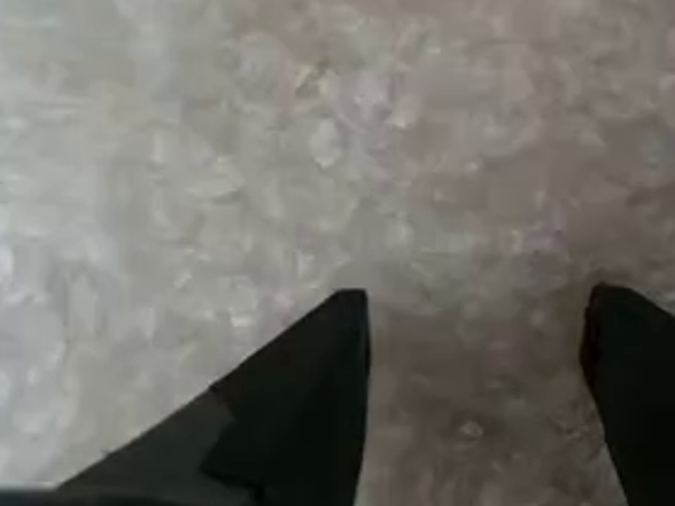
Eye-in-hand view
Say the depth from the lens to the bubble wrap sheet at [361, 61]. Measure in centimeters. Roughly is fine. 12 centimeters
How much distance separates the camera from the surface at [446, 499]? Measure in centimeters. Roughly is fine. 11 centimeters
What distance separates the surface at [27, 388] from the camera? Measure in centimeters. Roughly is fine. 13 centimeters
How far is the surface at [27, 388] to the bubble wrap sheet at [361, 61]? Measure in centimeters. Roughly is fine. 7 centimeters
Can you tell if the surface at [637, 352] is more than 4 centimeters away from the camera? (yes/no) Yes
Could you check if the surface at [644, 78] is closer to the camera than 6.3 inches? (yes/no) Yes
